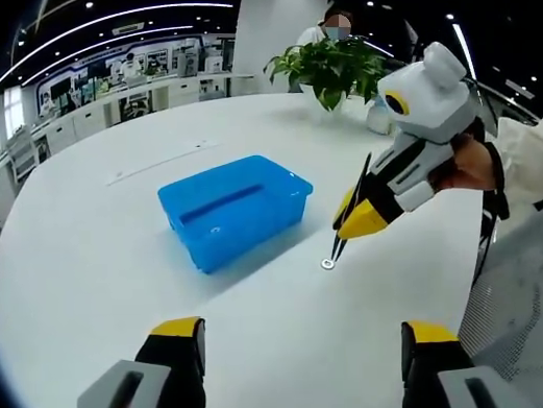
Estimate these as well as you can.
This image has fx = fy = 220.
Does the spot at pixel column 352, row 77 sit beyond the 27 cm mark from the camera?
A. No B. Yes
B

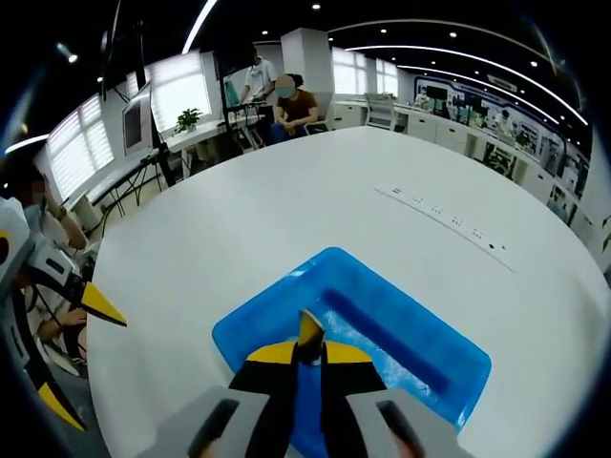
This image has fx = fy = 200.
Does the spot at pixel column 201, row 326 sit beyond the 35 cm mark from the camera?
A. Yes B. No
B

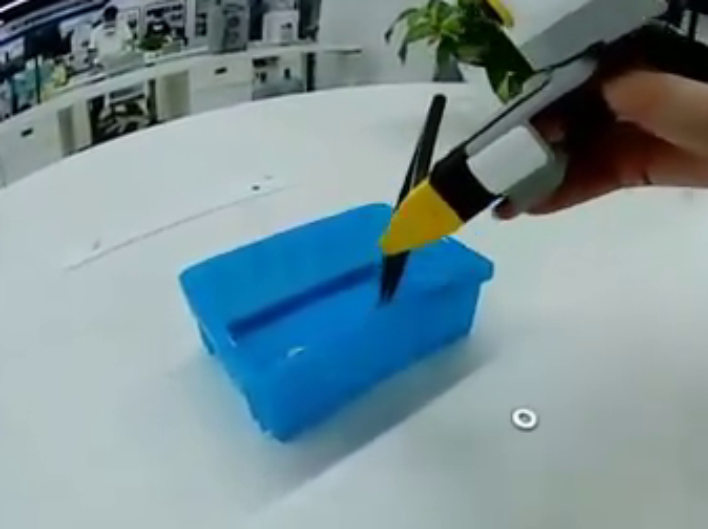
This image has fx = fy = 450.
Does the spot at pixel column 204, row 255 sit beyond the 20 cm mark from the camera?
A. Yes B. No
A

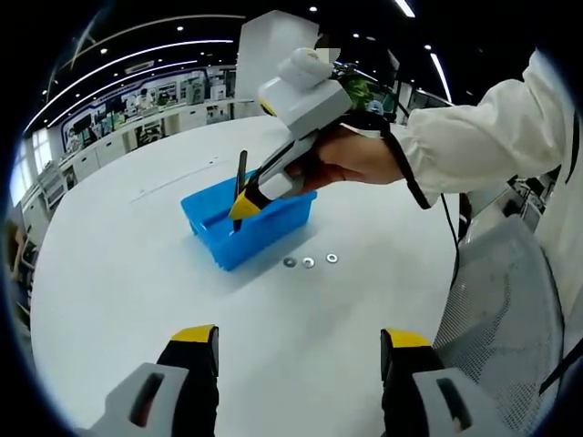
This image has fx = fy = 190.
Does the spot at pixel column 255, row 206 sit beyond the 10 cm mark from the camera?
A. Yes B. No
A

